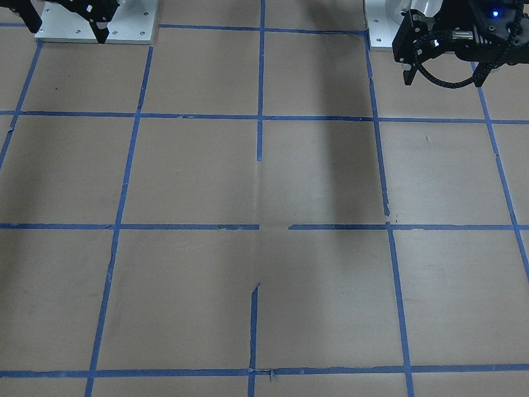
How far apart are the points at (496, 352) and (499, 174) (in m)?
0.339
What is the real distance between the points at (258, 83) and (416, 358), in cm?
60.7
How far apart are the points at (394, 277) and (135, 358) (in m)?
0.443
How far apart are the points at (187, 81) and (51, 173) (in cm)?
32.0
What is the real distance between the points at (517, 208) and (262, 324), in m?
0.524
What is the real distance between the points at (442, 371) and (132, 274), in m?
0.530
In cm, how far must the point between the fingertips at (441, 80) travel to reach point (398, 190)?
33.2
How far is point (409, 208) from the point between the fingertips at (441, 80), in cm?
33.4
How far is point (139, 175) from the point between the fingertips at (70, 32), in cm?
34.4
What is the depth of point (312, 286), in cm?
80.2
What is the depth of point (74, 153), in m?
0.907
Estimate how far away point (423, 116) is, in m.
0.991
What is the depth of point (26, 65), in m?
1.010
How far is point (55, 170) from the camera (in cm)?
89.4
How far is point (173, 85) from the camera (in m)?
0.999
